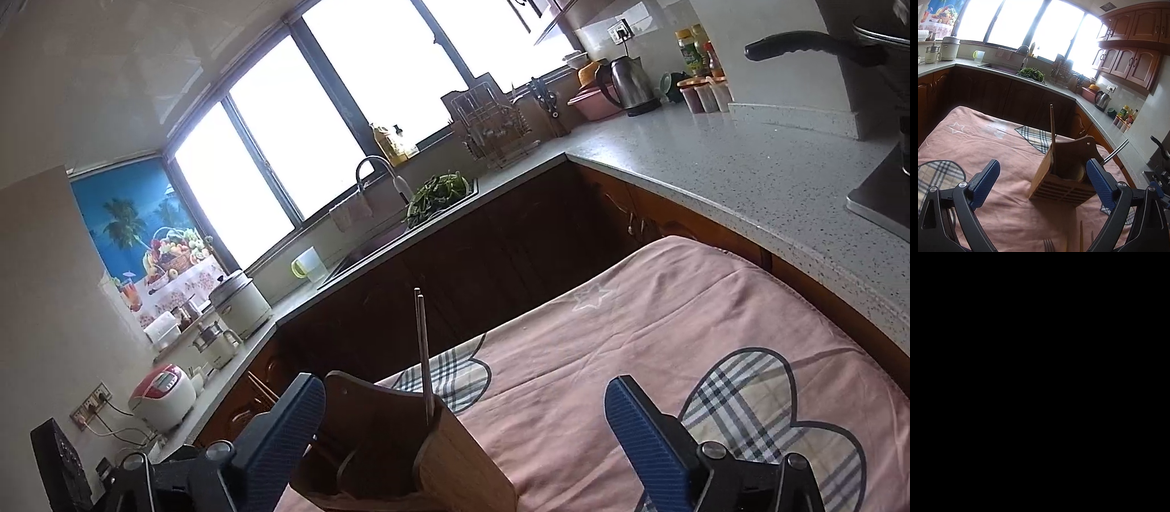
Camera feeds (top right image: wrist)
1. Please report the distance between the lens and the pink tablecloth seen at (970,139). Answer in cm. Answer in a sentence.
Looking through the camera, the pink tablecloth seen at (970,139) is about 32.5 centimeters away.
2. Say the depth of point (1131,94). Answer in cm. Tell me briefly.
In camera coordinates, point (1131,94) has a depth of 111.0 centimeters.
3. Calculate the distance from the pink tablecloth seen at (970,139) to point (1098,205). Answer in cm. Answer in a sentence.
The vector from the pink tablecloth seen at (970,139) to point (1098,205) has a length of 46.3 centimeters.
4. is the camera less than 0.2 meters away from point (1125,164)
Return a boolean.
False
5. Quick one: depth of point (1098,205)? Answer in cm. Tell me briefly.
Point (1098,205) appears at a camera distance of 29.4 centimeters.
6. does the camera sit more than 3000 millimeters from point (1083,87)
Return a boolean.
False
